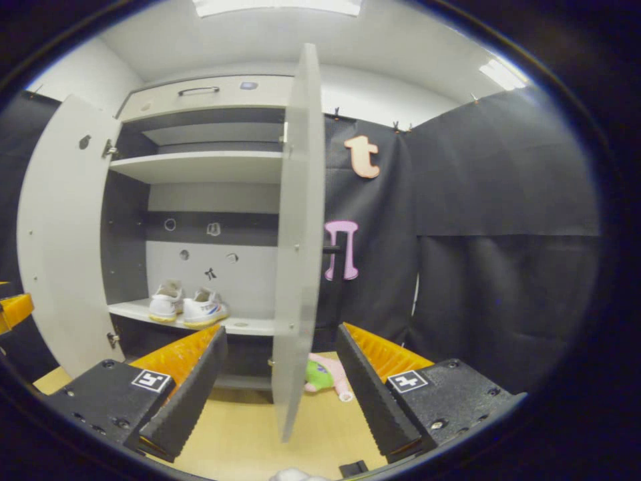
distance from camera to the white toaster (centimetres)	white toaster not found
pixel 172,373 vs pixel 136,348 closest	pixel 172,373
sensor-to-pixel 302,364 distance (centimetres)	19
